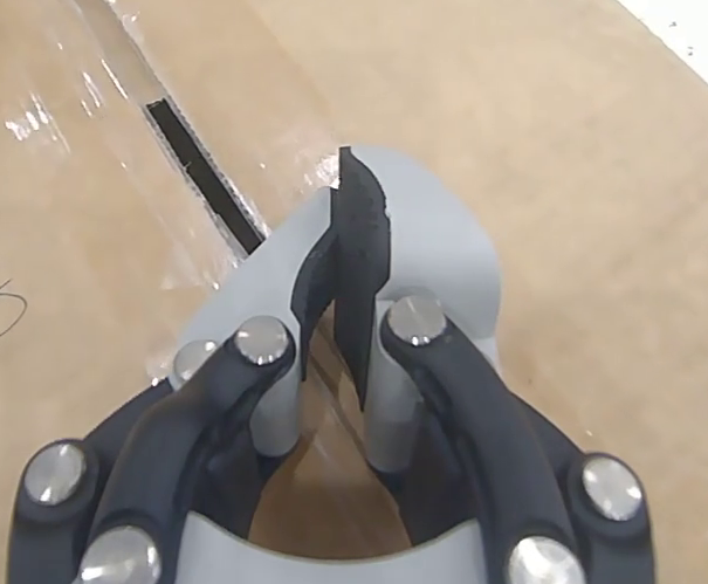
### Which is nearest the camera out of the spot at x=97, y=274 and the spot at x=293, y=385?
the spot at x=293, y=385

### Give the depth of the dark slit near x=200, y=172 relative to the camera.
13.5 centimetres

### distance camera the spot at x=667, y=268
13.1 centimetres

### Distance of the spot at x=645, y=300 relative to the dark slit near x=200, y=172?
10.9 centimetres

